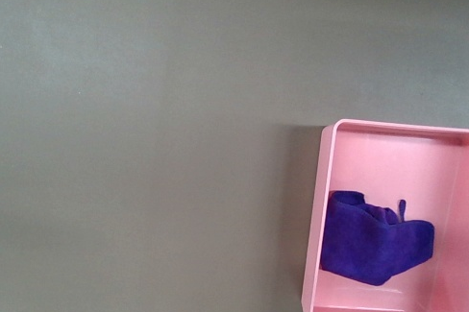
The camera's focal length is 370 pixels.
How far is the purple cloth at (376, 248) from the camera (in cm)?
58.9
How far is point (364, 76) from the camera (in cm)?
55.3
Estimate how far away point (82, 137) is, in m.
0.57
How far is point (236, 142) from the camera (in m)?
0.57
